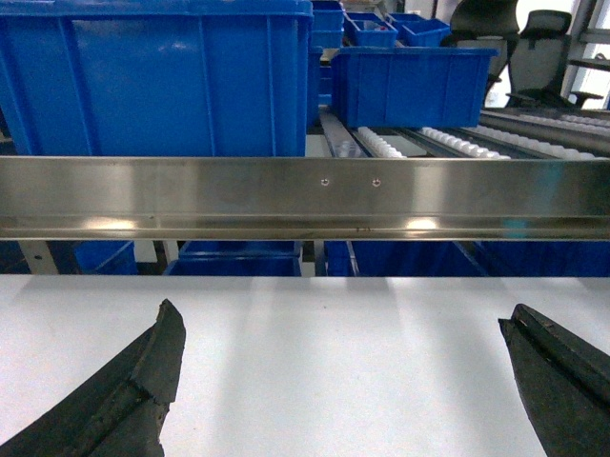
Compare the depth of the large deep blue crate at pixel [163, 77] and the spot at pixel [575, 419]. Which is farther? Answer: large deep blue crate at pixel [163, 77]
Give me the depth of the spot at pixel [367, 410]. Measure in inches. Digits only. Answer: 14.4
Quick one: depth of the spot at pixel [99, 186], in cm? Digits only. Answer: 42.5
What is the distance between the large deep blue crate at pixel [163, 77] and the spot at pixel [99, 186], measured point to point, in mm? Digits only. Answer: 140
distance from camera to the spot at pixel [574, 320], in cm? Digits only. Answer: 47.6
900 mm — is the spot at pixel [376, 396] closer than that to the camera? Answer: yes
